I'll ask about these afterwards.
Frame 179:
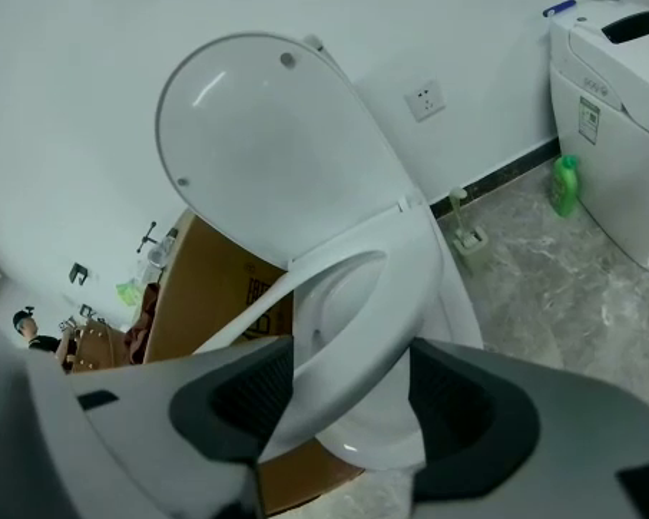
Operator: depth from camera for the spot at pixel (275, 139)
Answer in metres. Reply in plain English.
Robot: Looking through the camera, the spot at pixel (275, 139) is about 0.280 meters away.
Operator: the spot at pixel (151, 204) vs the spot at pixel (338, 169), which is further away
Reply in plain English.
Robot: Between the spot at pixel (151, 204) and the spot at pixel (338, 169), the greater distance from the camera belongs to the spot at pixel (151, 204).
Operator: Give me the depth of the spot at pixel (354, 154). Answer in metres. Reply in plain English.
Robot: Relative to the camera, the spot at pixel (354, 154) sits at a depth of 0.294 meters.
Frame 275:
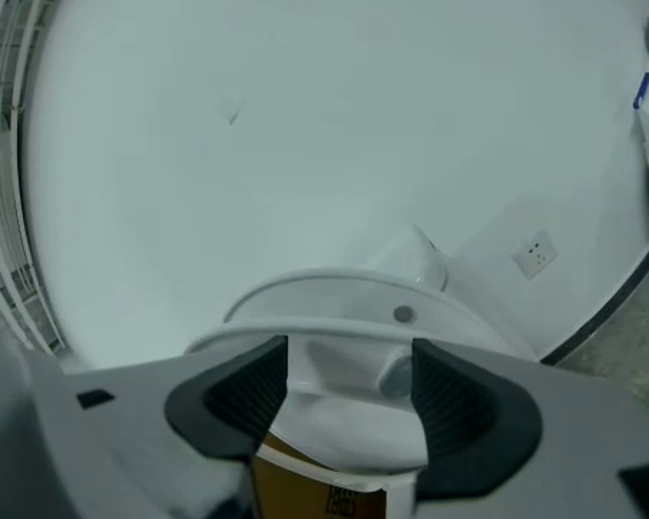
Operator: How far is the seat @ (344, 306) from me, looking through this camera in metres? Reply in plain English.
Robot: The distance between the camera and the seat @ (344, 306) comes out to 0.165 meters.
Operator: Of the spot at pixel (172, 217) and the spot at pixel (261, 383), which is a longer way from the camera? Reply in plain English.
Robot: Between the spot at pixel (172, 217) and the spot at pixel (261, 383), the object deeper in the scene is the spot at pixel (172, 217).
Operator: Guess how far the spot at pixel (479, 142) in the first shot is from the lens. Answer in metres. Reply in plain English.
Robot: The spot at pixel (479, 142) in the first shot lies at roughly 0.487 meters from the camera.
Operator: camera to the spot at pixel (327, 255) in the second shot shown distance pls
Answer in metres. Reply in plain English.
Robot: Seen from the camera, the spot at pixel (327, 255) in the second shot shown lies at a depth of 0.404 meters.
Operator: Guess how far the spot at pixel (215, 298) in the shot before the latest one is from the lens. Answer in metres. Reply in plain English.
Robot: The range from the camera to the spot at pixel (215, 298) in the shot before the latest one is 0.472 meters.
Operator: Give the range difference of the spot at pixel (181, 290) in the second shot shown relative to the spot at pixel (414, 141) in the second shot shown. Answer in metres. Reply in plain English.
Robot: The distance from the camera to the spot at pixel (181, 290) in the second shot shown exceeds that to the spot at pixel (414, 141) in the second shot shown by 0.258 meters.
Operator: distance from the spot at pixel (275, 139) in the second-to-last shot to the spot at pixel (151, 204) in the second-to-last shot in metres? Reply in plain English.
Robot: distance from the spot at pixel (275, 139) in the second-to-last shot to the spot at pixel (151, 204) in the second-to-last shot is roughly 0.658 meters
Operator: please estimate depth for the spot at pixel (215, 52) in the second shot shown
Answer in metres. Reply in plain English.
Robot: The distance between the camera and the spot at pixel (215, 52) in the second shot shown comes out to 0.272 meters.
